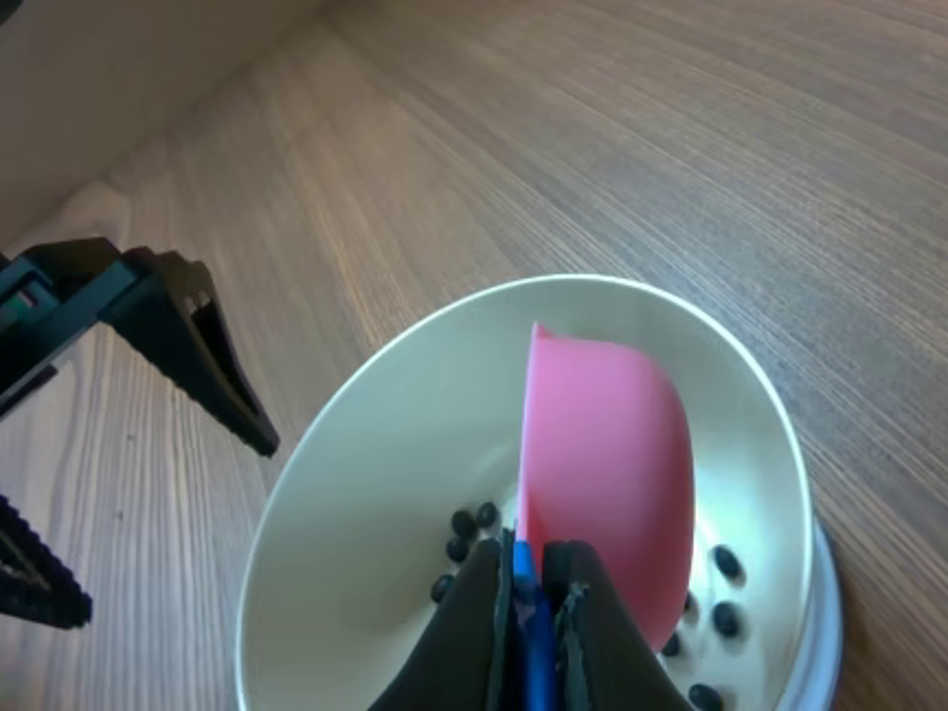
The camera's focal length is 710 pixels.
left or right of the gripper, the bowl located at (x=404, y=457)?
left
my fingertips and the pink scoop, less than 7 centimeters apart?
yes
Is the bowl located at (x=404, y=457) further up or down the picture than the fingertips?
up
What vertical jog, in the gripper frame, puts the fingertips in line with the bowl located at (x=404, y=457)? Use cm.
down by 8.6 centimeters
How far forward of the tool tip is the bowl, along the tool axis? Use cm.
14.6 centimeters
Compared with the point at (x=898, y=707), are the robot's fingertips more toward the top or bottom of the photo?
top
